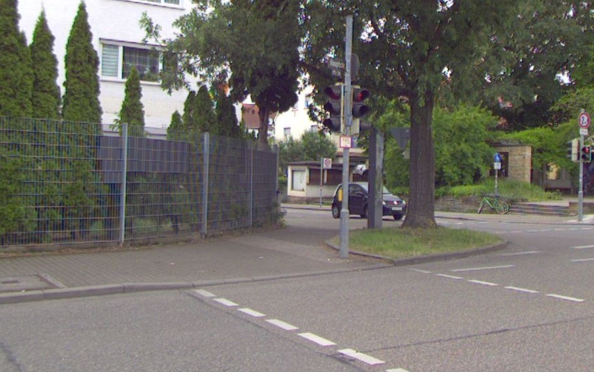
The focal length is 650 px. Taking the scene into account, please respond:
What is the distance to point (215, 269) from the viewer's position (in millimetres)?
9576

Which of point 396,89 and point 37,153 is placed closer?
point 37,153

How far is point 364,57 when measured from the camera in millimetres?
15329

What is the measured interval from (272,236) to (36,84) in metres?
5.49

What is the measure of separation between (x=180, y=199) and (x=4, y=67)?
433cm

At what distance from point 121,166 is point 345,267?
4.42 meters

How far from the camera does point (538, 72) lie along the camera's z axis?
47625mm

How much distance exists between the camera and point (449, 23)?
15.3 meters

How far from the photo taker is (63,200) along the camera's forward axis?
11.1 m

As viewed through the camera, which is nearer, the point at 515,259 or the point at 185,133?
the point at 515,259

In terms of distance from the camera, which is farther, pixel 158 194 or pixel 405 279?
pixel 158 194

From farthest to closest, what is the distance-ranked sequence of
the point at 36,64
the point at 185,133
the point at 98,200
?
the point at 185,133, the point at 98,200, the point at 36,64

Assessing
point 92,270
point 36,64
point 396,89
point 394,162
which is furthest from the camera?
point 394,162

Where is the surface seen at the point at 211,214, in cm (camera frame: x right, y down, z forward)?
(-191, 59, 1439)

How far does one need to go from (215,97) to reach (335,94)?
4.53 meters

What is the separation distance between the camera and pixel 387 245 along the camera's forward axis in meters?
12.3

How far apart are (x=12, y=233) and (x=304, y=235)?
5.90m

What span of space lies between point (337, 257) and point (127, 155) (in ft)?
13.8

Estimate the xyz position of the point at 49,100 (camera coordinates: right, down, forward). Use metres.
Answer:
(-4.22, -1.39, 10.83)

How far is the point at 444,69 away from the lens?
15556mm

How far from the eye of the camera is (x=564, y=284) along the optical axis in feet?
30.1

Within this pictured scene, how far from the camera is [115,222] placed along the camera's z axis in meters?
11.8

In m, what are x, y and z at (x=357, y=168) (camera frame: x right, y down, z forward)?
(4.55, -1.32, 49.83)
